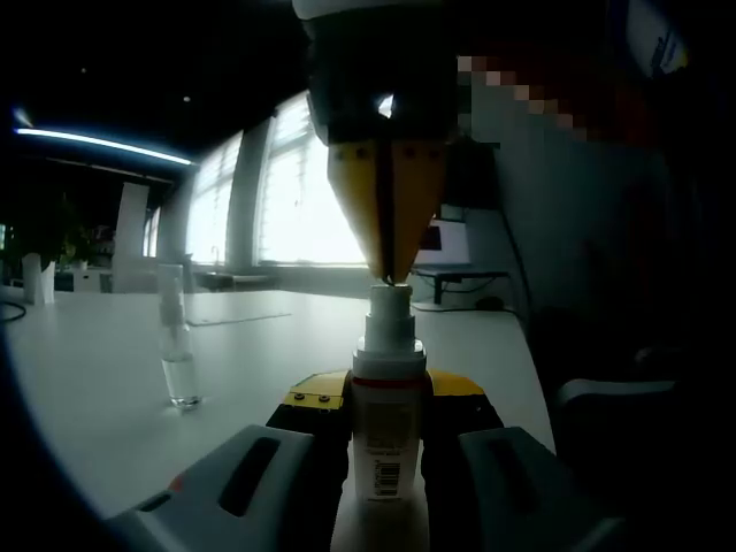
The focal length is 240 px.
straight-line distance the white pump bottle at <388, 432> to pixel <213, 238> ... 3391 millimetres.
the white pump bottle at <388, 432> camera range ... 82 millimetres.
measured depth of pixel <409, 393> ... 81 millimetres.
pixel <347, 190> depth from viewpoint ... 92 millimetres.
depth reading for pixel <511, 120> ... 1061 millimetres.
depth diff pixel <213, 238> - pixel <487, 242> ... 1544 millimetres.
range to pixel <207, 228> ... 2798 millimetres.
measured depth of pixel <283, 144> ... 2175 millimetres.
